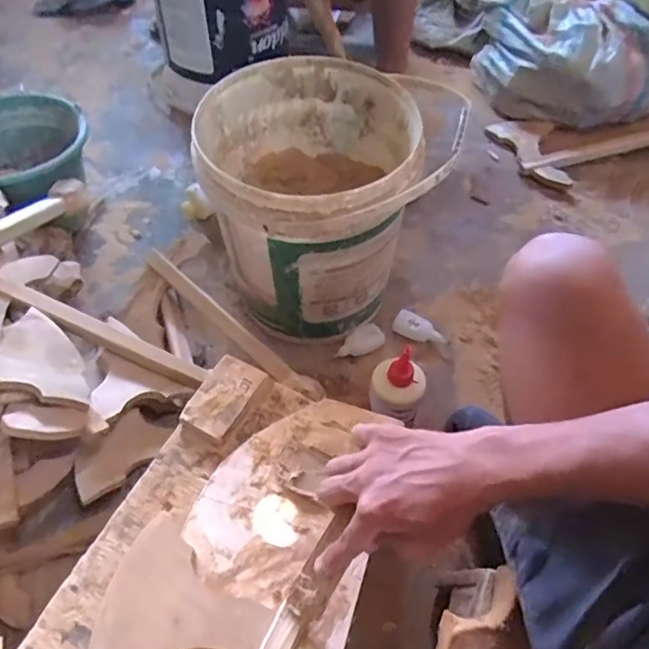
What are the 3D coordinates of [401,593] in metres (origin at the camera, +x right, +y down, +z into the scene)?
(0.096, 0.335, 0.663)

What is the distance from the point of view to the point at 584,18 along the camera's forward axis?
1099mm

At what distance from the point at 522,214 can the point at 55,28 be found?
127.8 cm

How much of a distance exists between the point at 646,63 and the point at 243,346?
3.210ft

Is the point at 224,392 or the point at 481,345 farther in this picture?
the point at 481,345

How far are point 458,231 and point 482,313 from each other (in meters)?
0.182

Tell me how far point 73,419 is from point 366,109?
576mm

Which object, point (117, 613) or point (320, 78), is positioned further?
point (320, 78)

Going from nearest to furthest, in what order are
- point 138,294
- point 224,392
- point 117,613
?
1. point 117,613
2. point 224,392
3. point 138,294

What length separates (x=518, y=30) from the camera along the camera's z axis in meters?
1.166

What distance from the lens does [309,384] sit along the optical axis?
781 millimetres

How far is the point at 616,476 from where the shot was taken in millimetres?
367

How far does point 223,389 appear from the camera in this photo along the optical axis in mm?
601

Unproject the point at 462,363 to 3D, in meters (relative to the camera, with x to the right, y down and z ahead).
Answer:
(0.227, 0.064, 0.875)

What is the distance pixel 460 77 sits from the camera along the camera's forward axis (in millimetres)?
1320

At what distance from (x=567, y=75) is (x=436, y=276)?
22.13 inches

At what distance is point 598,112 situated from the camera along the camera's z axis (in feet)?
3.790

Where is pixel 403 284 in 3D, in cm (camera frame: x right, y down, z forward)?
(14.0, -6.9, 93.8)

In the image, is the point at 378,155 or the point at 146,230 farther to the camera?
the point at 146,230

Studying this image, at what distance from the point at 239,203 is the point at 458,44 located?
990 mm

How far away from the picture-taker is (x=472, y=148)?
45.55 inches

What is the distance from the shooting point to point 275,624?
1.492 ft

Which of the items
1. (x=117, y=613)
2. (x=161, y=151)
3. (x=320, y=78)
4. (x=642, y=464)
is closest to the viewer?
(x=642, y=464)
